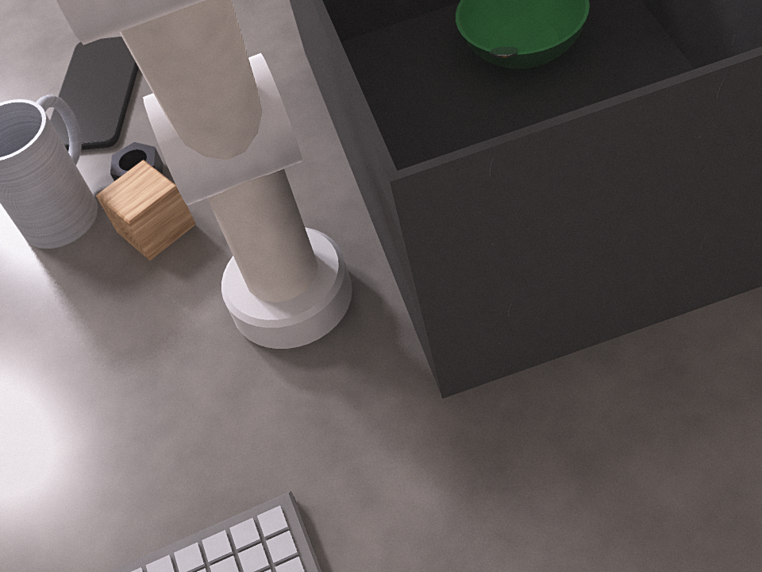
Q: Tell me how far into the scene the coin at (504, 52) sits, measured from the camera. [centimetres]
A: 84.6
Q: Please estimate how far the cube at (146, 210) lies from the mug at (43, 174). [centimetres]
A: 8.6
Q: What is the Euclidean distance between the bowl at (521, 28) and the coin at (504, 52)? [centimetres]
A: 8.8
Q: Say how far pixel (402, 286) is from pixel (113, 206). [centimetres]
A: 25.1
Q: Please determine how far apart pixel (563, 5) and pixel (226, 429) are. [centimetres]
A: 47.0
